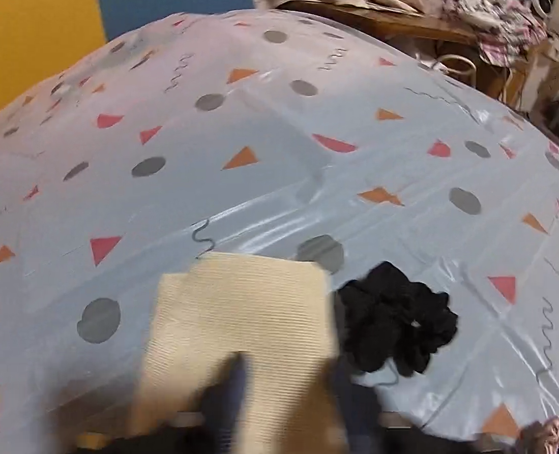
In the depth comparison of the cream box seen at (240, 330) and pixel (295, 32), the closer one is the cream box seen at (240, 330).
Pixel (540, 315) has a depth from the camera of 159 millimetres.
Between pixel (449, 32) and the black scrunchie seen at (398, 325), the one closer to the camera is the black scrunchie seen at (398, 325).
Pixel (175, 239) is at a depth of 195 millimetres.
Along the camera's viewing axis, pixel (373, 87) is 326 millimetres out.
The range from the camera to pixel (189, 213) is 209 millimetres.
